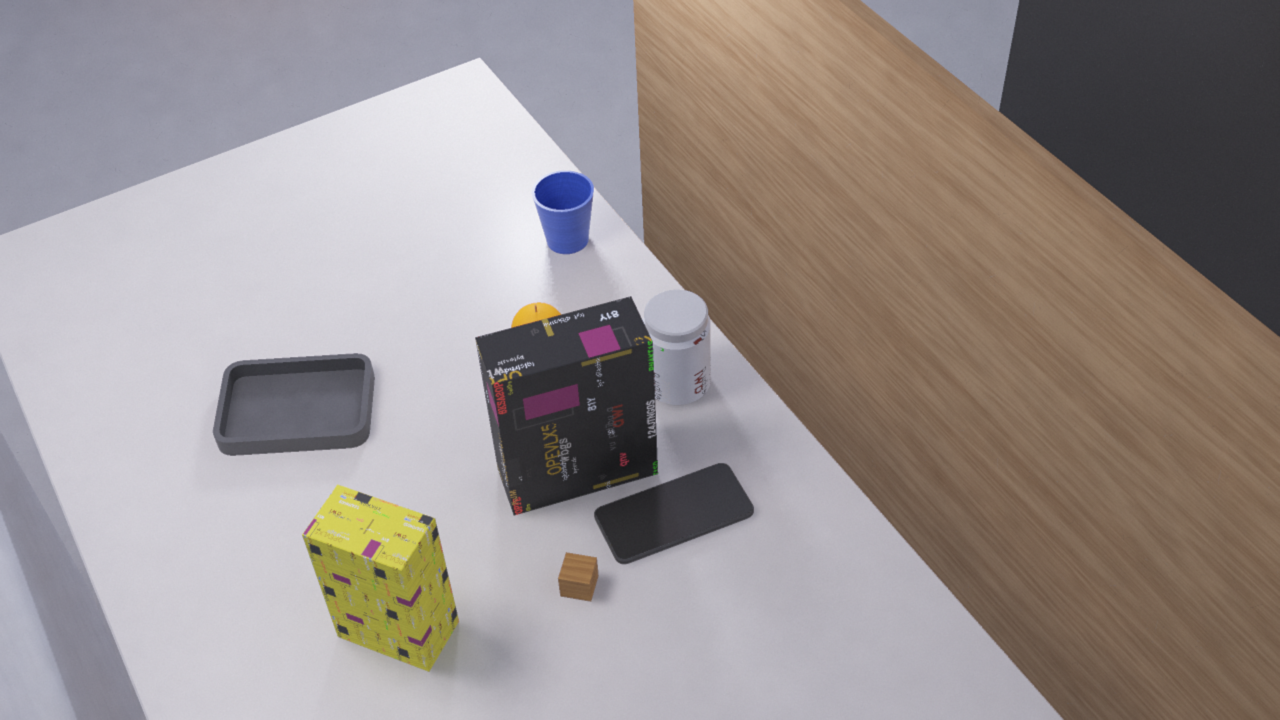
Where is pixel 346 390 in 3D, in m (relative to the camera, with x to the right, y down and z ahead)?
(-0.322, 0.033, 1.608)

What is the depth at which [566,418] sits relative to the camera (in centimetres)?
140.7

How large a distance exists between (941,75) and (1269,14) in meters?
0.906

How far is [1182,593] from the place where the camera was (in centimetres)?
151.6

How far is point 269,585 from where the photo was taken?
1443 mm

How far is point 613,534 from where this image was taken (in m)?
1.460

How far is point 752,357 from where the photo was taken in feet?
7.390

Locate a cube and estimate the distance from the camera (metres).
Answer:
(578, 576), 1.401 metres

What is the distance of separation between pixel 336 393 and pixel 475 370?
0.503 ft

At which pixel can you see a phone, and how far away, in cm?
[673, 513], 147.5 cm

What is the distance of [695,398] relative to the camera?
1.574 meters

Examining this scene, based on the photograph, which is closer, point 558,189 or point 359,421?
point 359,421

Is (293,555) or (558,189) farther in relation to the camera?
(558,189)

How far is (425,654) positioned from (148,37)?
2.389m

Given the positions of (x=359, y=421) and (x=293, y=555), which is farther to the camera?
(x=359, y=421)

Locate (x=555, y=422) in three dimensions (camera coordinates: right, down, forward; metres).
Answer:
(-0.081, 0.060, 1.406)

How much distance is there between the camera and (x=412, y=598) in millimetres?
1285

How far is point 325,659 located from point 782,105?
2.935 feet

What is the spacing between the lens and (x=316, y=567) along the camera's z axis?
1310 mm
